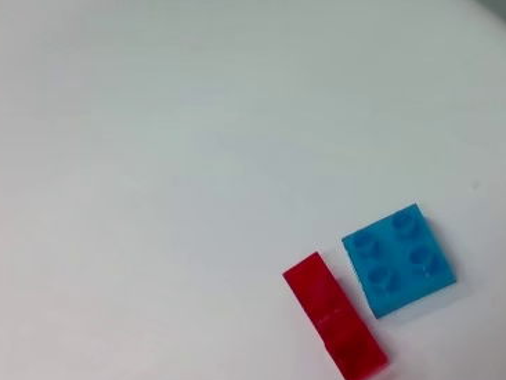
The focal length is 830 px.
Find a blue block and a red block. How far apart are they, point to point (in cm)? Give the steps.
Blue block: pixel (400, 259), depth ≈ 30.0 cm
Red block: pixel (336, 336), depth ≈ 28.9 cm
Offset in the image plane ≈ 3.4 cm
Depth offset = 30.0 − 28.9 = 1.1 cm
Distance = √(offset in the image plane² + depth offset²) = √(3.4² + 1.1²) = 3.6 cm
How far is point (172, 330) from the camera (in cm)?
32.6
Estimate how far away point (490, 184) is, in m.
0.318
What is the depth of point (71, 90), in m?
0.453
